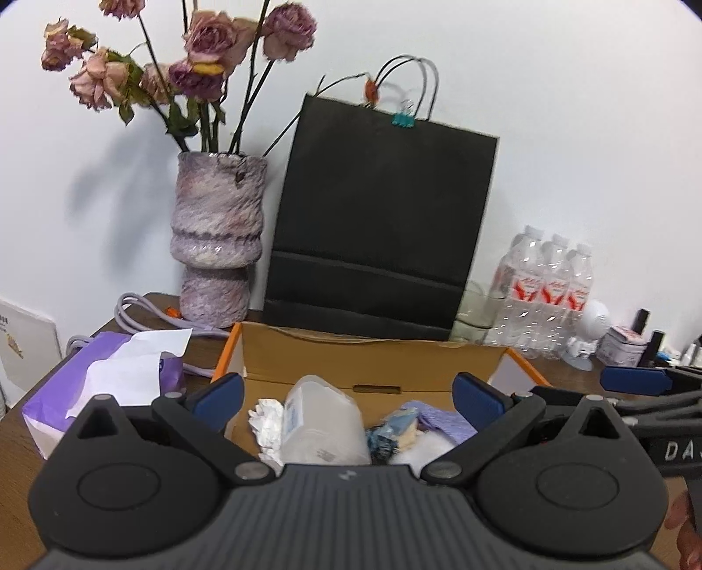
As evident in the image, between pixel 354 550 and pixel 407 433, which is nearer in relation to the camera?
pixel 354 550

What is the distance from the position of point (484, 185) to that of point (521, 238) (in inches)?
7.15

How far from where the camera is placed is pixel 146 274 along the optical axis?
523mm

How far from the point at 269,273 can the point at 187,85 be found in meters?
0.246

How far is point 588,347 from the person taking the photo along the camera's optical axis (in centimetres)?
52.7

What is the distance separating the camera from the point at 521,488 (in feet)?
0.159

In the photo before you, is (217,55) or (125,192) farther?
(125,192)

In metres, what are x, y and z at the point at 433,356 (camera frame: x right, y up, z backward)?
(0.098, -0.071, -0.370)

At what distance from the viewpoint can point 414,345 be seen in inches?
14.18

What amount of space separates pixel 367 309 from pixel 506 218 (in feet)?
0.967

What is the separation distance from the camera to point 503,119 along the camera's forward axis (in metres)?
0.439

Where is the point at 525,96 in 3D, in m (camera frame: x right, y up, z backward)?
(0.298, 0.337, -0.421)

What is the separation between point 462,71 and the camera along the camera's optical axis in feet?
1.352

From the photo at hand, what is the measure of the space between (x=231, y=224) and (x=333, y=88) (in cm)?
24.6

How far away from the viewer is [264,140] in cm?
45.1

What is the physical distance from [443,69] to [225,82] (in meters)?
0.337

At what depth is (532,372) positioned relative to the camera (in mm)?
331

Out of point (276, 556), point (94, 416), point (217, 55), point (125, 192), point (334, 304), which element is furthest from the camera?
point (125, 192)

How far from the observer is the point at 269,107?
43.2 centimetres

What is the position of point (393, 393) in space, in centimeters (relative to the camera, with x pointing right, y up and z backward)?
(5.3, -11.6, -37.7)

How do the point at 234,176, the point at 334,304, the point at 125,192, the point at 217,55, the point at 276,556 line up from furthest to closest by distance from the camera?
the point at 125,192, the point at 334,304, the point at 234,176, the point at 217,55, the point at 276,556

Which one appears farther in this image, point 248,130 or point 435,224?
point 248,130

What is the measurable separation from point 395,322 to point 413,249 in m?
0.099
